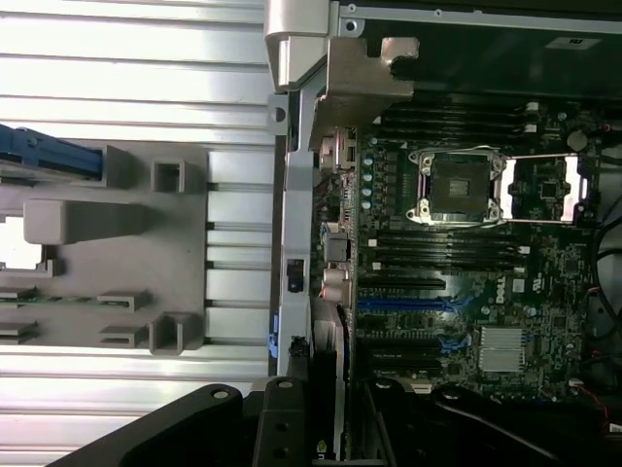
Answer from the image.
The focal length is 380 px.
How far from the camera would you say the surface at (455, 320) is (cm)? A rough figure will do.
38 centimeters
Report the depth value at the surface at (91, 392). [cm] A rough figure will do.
40 centimeters
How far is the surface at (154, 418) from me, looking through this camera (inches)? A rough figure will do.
3 inches
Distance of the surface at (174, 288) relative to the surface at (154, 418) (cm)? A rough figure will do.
32 centimeters
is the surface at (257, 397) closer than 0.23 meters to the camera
yep
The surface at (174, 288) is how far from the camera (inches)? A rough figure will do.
15 inches
